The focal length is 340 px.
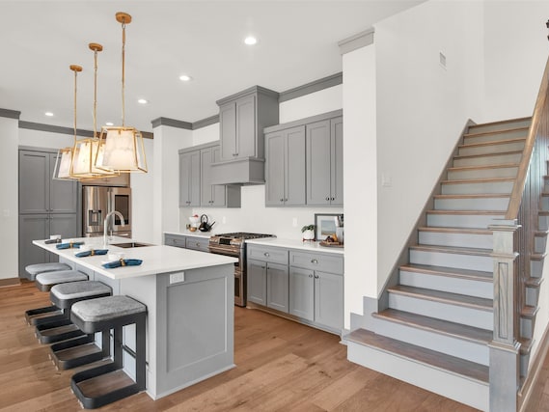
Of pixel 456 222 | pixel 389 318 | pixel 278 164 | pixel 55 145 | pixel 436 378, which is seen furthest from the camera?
pixel 55 145

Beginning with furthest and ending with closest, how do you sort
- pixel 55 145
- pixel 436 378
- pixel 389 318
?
pixel 55 145, pixel 389 318, pixel 436 378

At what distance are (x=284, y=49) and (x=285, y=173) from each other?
1.49 metres

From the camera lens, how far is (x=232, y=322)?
110 inches

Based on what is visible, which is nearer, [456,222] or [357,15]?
[357,15]

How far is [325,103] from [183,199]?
10.6 feet

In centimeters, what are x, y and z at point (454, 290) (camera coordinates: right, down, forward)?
(159, 75, 310)

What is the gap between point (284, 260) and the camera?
3.97m

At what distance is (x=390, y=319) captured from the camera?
9.75ft

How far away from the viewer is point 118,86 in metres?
4.47

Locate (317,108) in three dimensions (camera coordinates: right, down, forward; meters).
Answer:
(0.55, -1.24, 4.40)

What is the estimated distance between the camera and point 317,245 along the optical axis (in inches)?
155

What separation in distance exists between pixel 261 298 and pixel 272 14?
306cm

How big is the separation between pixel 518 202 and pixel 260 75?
10.00 ft

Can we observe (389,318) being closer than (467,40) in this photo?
Yes

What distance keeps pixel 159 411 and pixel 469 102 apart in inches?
219

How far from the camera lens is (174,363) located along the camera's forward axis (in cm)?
244

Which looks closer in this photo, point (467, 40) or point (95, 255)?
point (95, 255)

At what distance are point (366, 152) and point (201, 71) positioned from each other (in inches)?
88.1

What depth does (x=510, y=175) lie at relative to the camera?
3.96 m

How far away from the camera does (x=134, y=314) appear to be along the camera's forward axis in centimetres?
234

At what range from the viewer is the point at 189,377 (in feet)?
8.29

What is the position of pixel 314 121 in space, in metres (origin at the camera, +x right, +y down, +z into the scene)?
(0.46, -1.00, 4.06)
